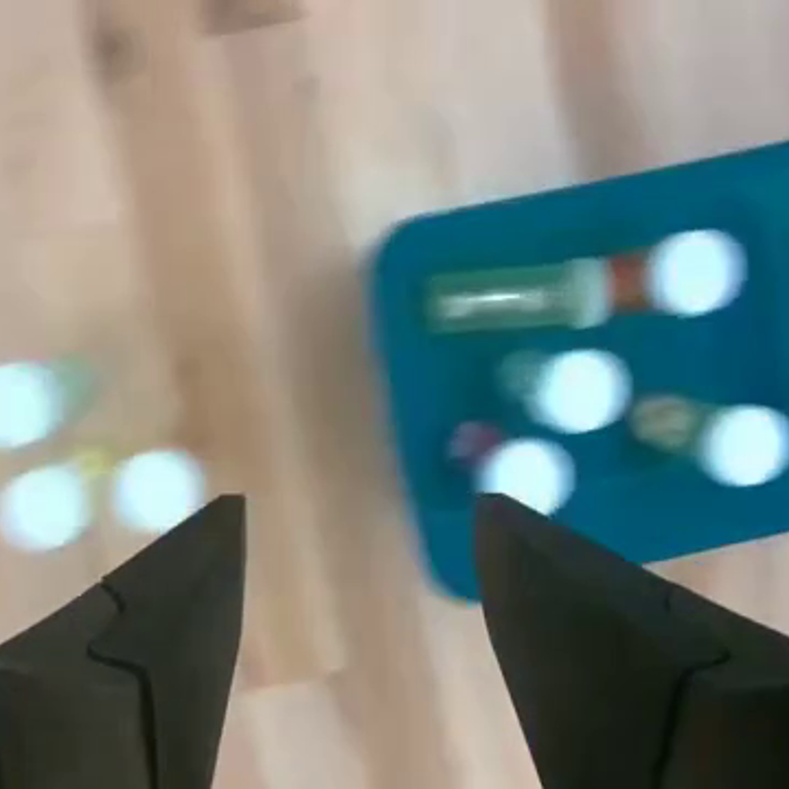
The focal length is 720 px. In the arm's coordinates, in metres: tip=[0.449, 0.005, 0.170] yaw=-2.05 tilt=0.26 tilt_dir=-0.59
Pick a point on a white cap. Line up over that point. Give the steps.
White cap: at (698, 259)
Spot straight below the gripper: (311, 397)
Gap right in the picture ≈ 0.120 m
Gap up in the picture ≈ 0.051 m
Picture right, in the arm's axes = (cos(yaw), sin(yaw)) = (cos(-2.05), sin(-2.05)) = (-0.461, -0.887)
Picture up, in the arm's axes = (-sin(yaw), cos(yaw)) = (0.887, -0.461)
Move = gap right * picture right + gap up * picture up = 0.120 * (-0.461, -0.887) + 0.051 * (0.887, -0.461) = (-0.010, -0.130) m
New position = tip + move = (0.449, 0.005) + (-0.010, -0.130) = (0.439, -0.125) m
Distance to move = sqrt((-0.010)^2 + (-0.130)^2) = 0.130 m
Lined up already (within 0.02 m)? 0.130 >= 0.02, so no
